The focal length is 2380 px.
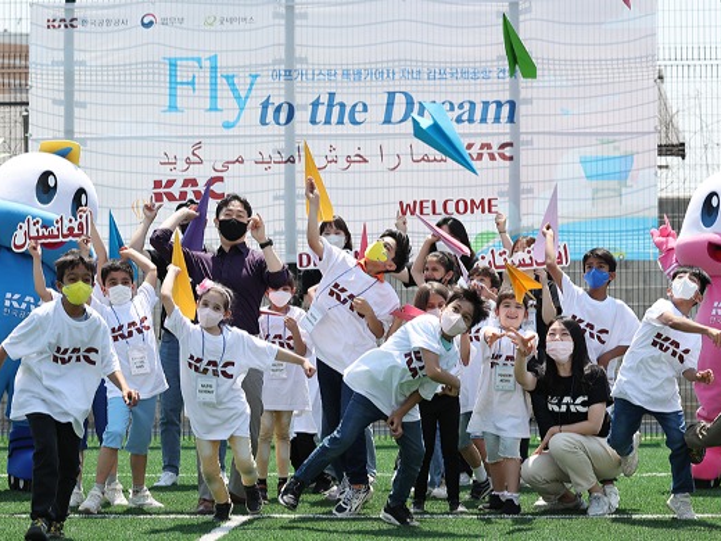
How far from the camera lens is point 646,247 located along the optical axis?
21.6m

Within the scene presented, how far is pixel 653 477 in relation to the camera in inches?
680

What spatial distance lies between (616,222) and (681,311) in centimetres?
770

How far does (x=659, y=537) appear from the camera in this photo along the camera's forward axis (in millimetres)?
12331

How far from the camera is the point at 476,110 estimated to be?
21.8 m

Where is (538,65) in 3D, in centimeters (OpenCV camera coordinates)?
(164, -189, 2192)

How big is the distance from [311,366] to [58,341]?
4.86 ft

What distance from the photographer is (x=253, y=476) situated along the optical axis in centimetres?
1353

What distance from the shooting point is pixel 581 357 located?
14076mm

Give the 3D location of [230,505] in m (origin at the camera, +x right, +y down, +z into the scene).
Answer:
(-0.73, 1.32, 13.37)

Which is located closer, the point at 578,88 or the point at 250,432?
the point at 250,432

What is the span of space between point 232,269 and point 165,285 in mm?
1129

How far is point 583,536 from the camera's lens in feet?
40.7

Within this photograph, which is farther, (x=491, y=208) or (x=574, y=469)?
(x=491, y=208)

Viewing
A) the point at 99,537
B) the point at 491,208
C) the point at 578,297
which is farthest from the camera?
the point at 491,208

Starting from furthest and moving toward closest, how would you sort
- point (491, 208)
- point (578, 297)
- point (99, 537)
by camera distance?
point (491, 208) > point (578, 297) > point (99, 537)

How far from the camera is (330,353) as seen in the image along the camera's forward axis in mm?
14529

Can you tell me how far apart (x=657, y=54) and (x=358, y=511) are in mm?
9515

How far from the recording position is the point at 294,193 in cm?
2181

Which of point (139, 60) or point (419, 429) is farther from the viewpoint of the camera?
point (139, 60)

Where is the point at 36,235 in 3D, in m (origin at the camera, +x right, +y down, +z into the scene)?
(-2.16, -0.24, 15.84)

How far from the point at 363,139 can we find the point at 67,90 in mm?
2797

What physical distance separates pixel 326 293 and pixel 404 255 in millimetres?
569
